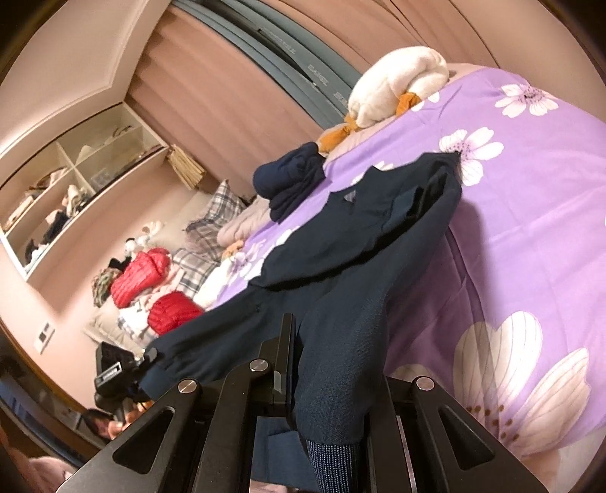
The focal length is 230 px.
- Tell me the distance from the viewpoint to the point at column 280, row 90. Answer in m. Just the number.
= 1.27
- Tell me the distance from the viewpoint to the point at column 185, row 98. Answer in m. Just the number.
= 1.40
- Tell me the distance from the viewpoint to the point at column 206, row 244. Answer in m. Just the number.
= 1.36
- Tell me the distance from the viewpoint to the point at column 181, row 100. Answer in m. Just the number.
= 1.42
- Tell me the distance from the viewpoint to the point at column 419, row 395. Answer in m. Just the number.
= 0.06
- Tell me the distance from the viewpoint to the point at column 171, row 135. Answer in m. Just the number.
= 1.68
